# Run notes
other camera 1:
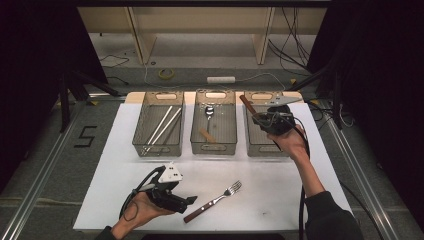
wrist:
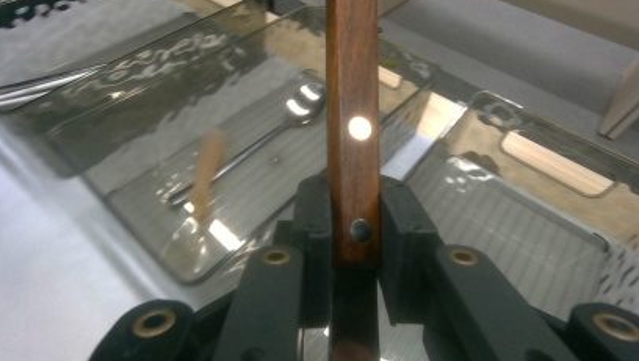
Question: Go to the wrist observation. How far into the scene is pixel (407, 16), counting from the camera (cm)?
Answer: 188.5 cm.

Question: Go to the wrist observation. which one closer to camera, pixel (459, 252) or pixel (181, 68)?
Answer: Pixel (459, 252).

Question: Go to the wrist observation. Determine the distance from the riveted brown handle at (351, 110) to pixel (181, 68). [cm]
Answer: 28.2 cm.

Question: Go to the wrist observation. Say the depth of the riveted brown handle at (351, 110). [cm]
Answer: 9.0 cm.

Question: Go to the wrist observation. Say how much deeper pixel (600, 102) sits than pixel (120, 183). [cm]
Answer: 123.3 cm.

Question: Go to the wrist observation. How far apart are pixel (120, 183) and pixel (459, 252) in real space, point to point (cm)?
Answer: 29.5 cm.

